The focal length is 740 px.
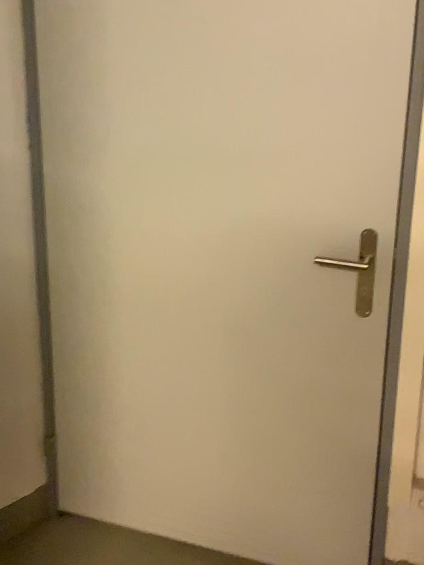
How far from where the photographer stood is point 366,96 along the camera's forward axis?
68.8 inches

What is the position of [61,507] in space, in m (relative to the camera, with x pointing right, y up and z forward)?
(-0.49, -0.74, 2.44)

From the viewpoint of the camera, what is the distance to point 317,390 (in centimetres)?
202

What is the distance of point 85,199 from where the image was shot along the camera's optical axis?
2.07 meters

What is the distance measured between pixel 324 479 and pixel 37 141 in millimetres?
1246

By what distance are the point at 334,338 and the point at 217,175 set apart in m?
0.52

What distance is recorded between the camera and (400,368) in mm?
1913

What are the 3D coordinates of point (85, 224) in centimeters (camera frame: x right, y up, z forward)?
(-36, 17, 209)

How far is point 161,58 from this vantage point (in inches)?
73.7

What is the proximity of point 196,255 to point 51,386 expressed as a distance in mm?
678

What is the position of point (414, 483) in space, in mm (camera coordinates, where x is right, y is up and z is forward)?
(535, -530, 2029)

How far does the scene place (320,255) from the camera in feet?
6.25

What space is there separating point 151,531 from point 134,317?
0.71 m

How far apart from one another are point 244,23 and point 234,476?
1266 millimetres

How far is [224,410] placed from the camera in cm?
214

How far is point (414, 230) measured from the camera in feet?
5.84

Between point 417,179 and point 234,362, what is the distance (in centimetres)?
71

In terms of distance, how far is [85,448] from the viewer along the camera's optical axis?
2.34 meters
